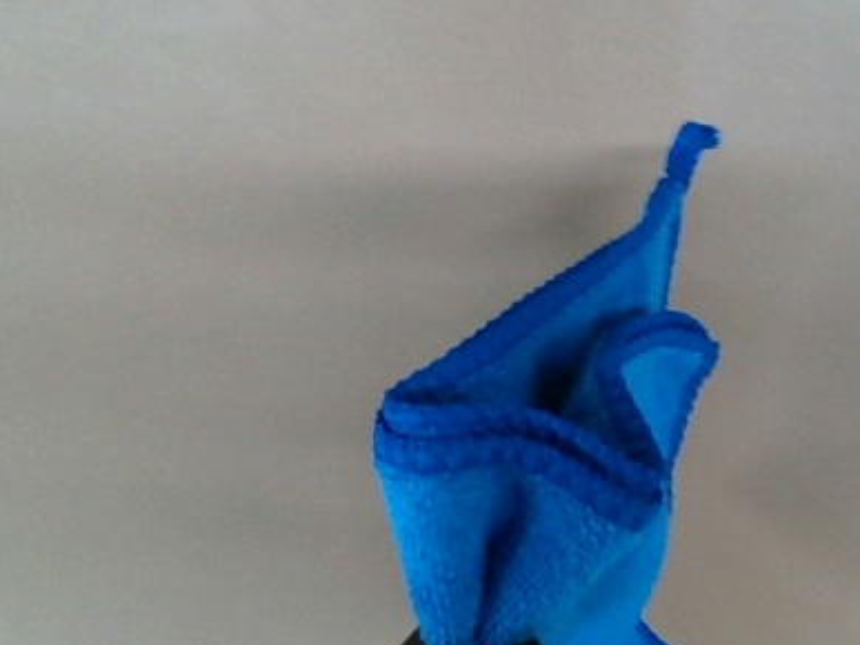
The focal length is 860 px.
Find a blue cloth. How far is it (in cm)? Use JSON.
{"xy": [523, 450], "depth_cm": 13.3}
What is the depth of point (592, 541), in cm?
13.5
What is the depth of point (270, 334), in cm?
41.3
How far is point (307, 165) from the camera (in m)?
0.381
